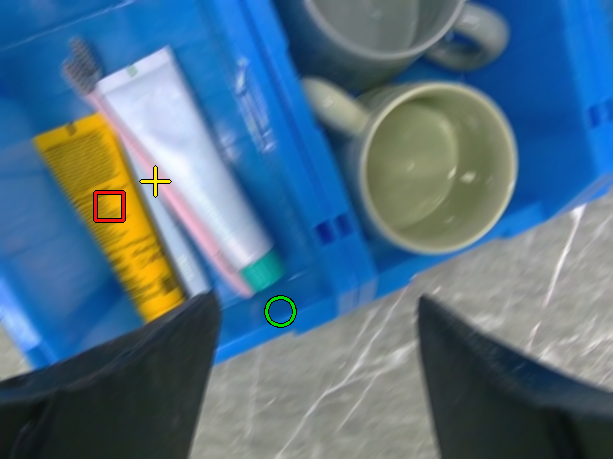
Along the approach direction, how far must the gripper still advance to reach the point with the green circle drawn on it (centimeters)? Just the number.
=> 7.0
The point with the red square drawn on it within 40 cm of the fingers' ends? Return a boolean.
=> true
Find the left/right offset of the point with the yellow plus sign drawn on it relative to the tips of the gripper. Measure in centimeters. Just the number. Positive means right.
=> -10.9
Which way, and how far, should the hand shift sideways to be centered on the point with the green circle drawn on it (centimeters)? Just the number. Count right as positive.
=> -2.9
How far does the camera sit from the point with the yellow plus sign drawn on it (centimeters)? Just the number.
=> 28.4
